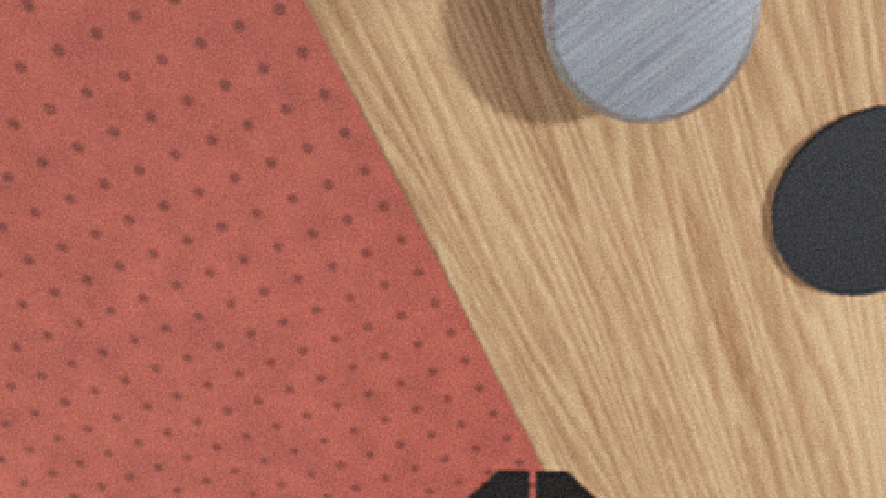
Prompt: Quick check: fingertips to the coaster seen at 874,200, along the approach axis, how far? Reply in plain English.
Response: Looking down the gripper's axis, the fingertips are behind the coaster seen at 874,200 by 250 mm.

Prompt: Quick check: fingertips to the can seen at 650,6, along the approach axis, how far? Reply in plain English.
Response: Looking down the gripper's axis, the fingertips are behind the can seen at 650,6 by 212 mm.

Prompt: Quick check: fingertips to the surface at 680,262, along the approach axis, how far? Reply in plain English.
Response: Looking down the gripper's axis, the fingertips are behind the surface at 680,262 by 253 mm.

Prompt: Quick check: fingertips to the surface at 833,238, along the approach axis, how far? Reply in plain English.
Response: Looking down the gripper's axis, the fingertips are behind the surface at 833,238 by 251 mm.

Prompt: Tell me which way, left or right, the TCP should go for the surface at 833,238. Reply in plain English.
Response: In this image, the surface at 833,238 sits on the gripper's right.

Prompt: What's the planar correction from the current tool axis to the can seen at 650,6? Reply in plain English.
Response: To aim the arm at the can seen at 650,6, jog it 43 mm right and 60 mm up.

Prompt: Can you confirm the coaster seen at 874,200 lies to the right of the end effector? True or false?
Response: true

